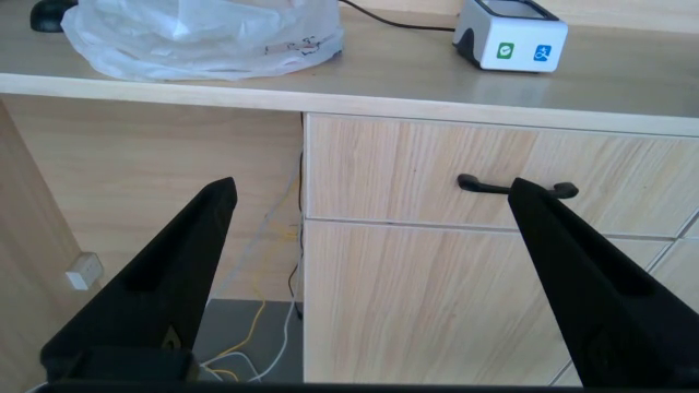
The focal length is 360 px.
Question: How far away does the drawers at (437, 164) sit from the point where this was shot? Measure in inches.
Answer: 14.0 inches, roughly.

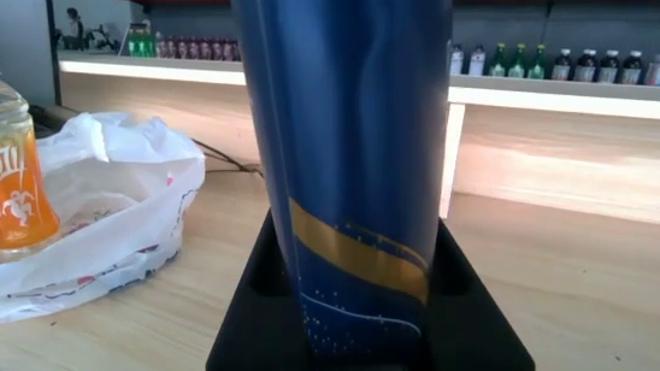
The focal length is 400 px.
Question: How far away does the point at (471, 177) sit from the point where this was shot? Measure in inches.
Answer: 22.2 inches, roughly.

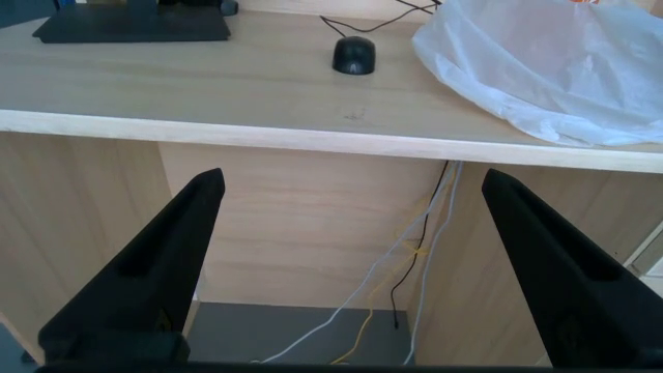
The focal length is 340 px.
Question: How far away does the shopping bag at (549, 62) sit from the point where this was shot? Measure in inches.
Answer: 10.1 inches, roughly.

